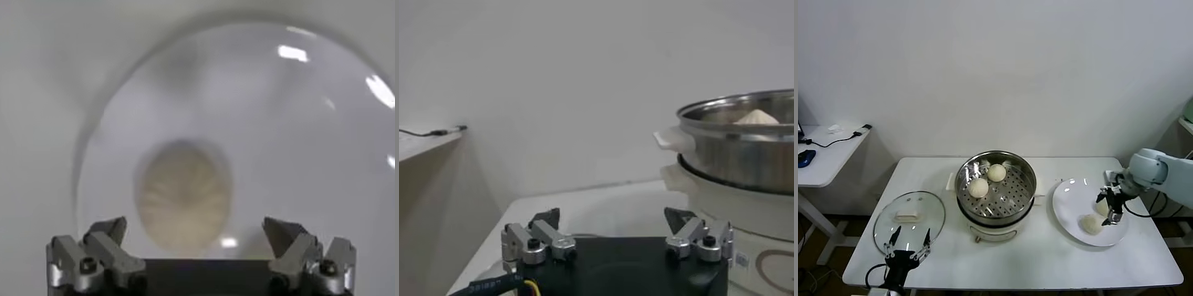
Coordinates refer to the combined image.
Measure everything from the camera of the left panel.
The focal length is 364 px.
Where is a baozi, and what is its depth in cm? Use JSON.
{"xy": [184, 193], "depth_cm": 31.9}
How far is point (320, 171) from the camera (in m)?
0.33
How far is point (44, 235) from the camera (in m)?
0.31
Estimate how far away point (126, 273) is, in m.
0.14
